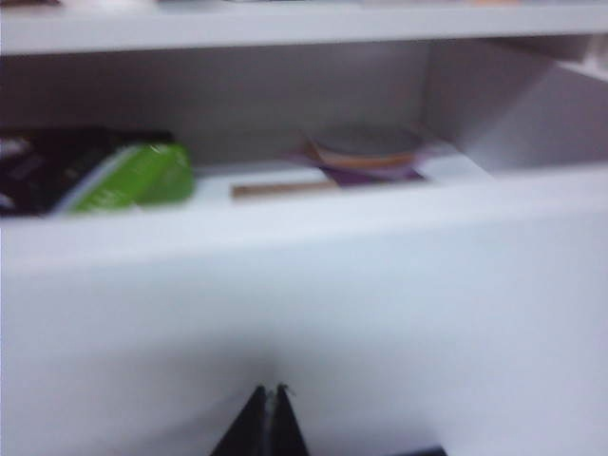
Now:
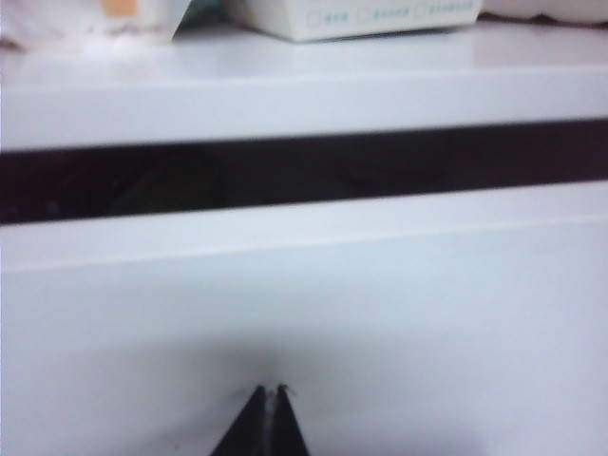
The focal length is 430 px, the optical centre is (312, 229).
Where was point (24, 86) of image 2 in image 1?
[84, 18]
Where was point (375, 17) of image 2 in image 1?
out of view
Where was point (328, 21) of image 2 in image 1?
out of view
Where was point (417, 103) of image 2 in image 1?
[287, 28]
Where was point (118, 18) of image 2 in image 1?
out of view
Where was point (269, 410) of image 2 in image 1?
on the gripper
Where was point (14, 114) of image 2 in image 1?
[78, 32]
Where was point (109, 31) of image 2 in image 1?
out of view
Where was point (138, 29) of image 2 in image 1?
out of view
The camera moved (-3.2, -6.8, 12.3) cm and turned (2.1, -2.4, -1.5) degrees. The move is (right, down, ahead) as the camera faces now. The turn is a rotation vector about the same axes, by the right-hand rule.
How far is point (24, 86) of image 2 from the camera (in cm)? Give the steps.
Match in image 1: (84, 18)
Lens distortion: small
Without the rotation = (84, 18) rotated by (-2.1, 2.4, 1.5) degrees = (115, 36)
Shift in x = 115 - 24 = 91 px
Pixels from centre = 115 - 312 = -197 px
Depth = (focal length · move right - pixels from centre · move ahead) / shift = (430 · (-3.2) - (-197) · 12.3) / 91 = (-1376 - (-2423.1)) / 91 = 1047.1 / 91 = 11.5 cm
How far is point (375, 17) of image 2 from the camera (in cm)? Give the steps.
Match in image 1: out of view, so can't triangulate
Depth by eye ≈ 19.6 cm
